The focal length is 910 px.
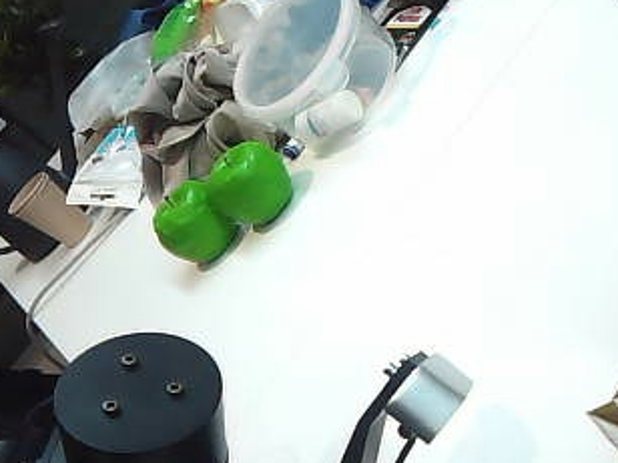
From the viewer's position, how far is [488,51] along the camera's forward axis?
0.809 metres

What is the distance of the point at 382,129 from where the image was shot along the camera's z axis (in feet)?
2.849

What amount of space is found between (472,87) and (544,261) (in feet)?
0.887

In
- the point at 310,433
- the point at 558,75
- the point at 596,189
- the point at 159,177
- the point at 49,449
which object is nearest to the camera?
the point at 49,449

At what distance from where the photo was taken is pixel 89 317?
113.5cm

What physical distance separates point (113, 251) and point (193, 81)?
0.327 meters

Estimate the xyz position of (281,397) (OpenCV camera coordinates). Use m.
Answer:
(-0.021, 0.125, 0.681)

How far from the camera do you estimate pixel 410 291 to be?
2.123ft

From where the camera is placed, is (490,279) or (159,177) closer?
(490,279)

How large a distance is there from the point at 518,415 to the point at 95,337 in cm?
68.8

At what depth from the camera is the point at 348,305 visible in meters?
0.696

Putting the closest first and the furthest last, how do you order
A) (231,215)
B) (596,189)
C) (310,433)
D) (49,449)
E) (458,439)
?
(49,449) < (458,439) < (596,189) < (310,433) < (231,215)

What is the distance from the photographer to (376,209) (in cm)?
76.8

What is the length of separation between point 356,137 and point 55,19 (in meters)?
0.970

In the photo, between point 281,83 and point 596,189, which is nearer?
point 596,189

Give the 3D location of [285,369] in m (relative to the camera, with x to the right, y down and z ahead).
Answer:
(-0.018, 0.107, 0.704)

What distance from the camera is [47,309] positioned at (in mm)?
1296

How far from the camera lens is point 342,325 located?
686mm

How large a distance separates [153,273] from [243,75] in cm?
25.8

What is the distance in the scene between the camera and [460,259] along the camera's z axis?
2.057 feet

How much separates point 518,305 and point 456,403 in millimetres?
225

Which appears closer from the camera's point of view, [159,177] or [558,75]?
[558,75]

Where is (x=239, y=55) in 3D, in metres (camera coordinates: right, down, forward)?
(-0.074, -0.189, 1.007)
